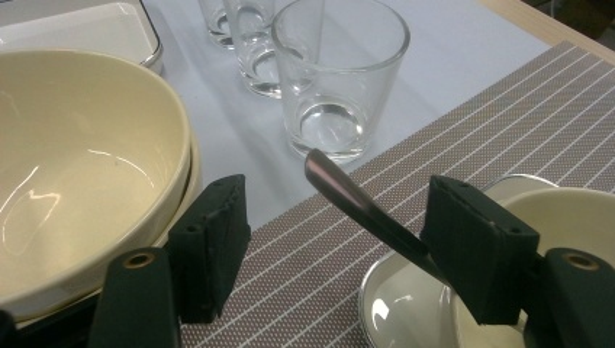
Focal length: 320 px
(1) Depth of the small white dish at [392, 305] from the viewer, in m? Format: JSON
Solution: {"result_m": 0.169}
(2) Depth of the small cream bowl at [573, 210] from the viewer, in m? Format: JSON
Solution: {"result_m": 0.135}
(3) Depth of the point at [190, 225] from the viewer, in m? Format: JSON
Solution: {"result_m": 0.070}
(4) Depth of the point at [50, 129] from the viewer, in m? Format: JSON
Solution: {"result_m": 0.162}
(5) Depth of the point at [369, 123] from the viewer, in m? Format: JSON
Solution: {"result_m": 0.194}
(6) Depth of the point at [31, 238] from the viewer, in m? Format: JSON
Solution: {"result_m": 0.151}
